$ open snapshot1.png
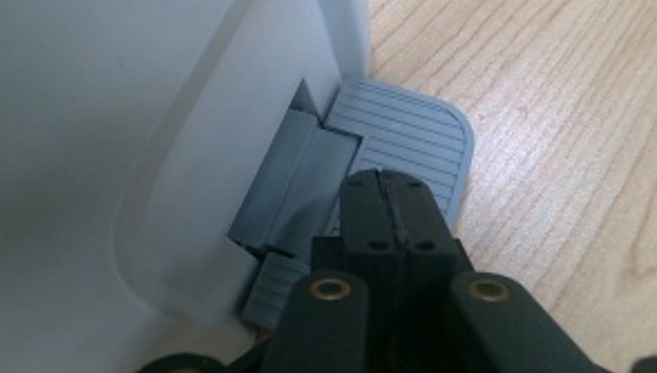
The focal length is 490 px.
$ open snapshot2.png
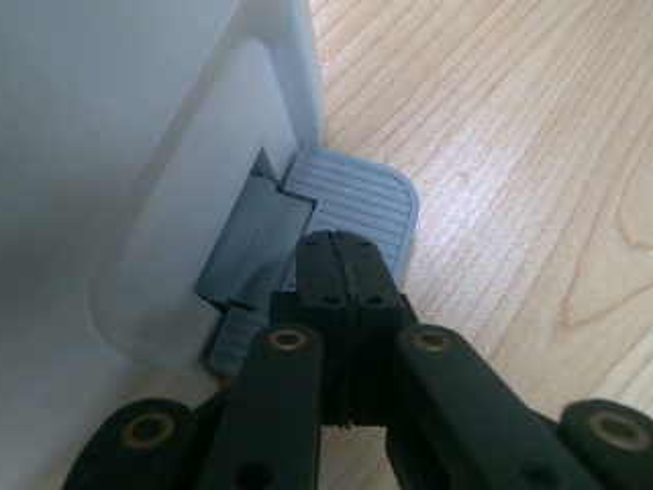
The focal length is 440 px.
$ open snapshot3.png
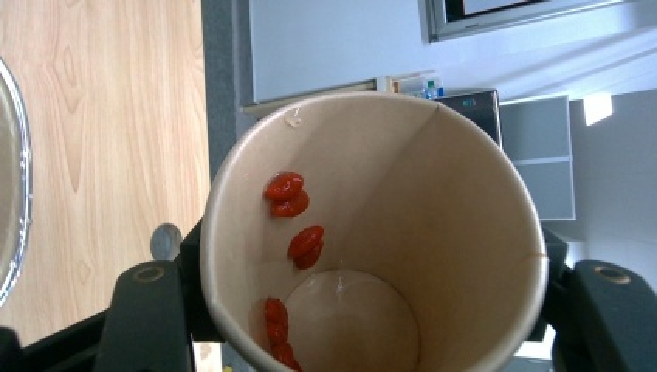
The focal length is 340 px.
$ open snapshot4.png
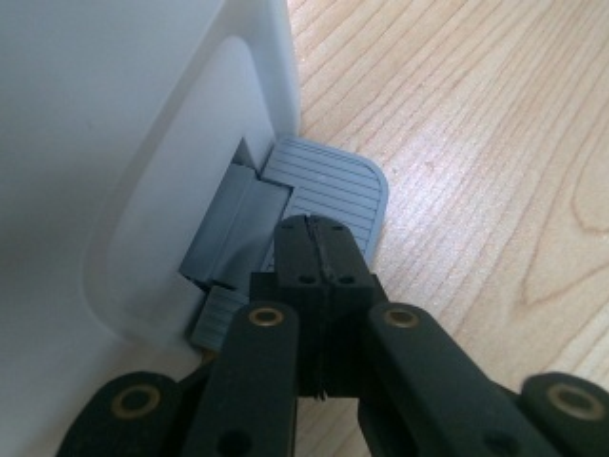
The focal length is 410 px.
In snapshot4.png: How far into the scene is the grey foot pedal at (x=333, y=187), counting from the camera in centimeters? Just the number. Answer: 12.3
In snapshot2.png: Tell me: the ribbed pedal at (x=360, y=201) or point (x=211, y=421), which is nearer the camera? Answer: point (x=211, y=421)
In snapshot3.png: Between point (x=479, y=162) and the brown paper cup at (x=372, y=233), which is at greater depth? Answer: brown paper cup at (x=372, y=233)
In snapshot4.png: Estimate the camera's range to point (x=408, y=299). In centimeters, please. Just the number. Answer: 12.0
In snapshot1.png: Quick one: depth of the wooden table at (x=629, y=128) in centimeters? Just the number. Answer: 12.4
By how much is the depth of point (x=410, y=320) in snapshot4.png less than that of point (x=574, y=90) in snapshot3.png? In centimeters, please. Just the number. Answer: 165.9
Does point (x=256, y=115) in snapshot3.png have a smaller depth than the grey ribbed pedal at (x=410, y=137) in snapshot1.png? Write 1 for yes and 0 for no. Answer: 0
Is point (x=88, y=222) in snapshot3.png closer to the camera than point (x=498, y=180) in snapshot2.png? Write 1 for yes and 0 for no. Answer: 0
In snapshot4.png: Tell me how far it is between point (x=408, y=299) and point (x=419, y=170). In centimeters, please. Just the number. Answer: 4.3
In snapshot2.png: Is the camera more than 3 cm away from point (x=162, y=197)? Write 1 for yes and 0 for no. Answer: 1
